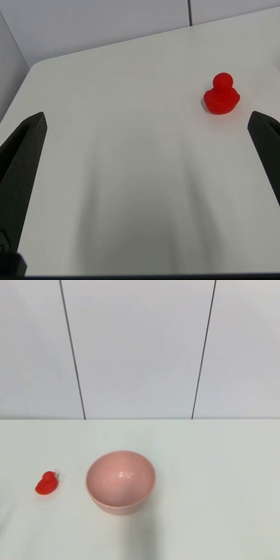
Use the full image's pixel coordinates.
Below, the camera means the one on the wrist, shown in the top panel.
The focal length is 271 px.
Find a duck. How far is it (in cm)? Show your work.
Pixel: (221, 94)
Edges: (212, 113), (232, 78)
Apparent span = √((232 - 212)² + (113 - 78)²) = 40 px
True span ≈ 4.9 cm
Distance = focal length × true span / apparent span = 271 × 4.9 / 40 = 33.2 cm
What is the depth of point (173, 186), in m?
0.283
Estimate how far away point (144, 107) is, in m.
0.400
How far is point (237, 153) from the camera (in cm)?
29.7
